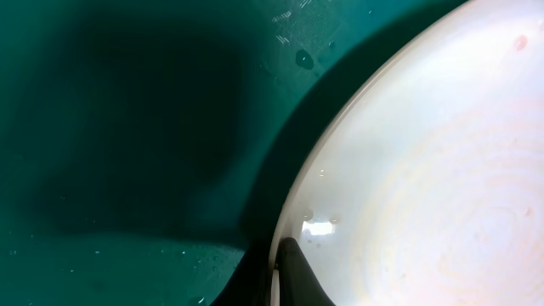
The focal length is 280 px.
If the camera were level and pointing due south, would the plate at pixel column 426, row 170 be toward the east or west? west
Of the right or left border of the picture, which does the plate at pixel column 426, row 170 sit nearer to? right
